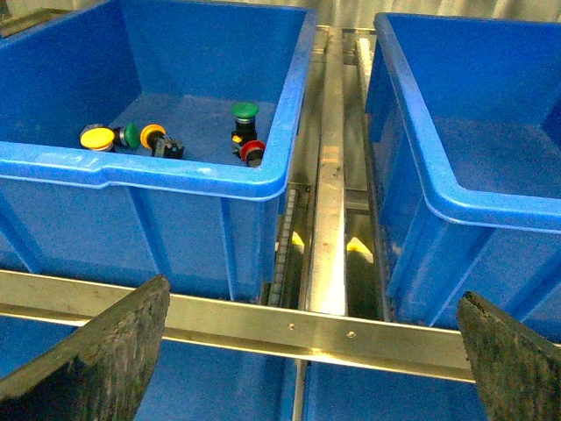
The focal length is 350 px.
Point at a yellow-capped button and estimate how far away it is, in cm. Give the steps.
Pixel: (97, 137)
Edge pixels: (80, 138), (115, 138)
Apparent size = 115 - 80 = 35 px
Physical size ≈ 4.6 cm
Depth = focal length · physical size / apparent size = 350 · 4.6 / 35 = 46.0 cm
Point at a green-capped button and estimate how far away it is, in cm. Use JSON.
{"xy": [244, 113], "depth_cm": 54.6}
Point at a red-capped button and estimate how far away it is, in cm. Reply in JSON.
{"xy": [252, 152], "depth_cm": 51.6}
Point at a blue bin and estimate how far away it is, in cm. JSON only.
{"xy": [176, 180], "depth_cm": 22.5}
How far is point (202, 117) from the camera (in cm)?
63.3
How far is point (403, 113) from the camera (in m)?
0.315
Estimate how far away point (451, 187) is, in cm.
22.3
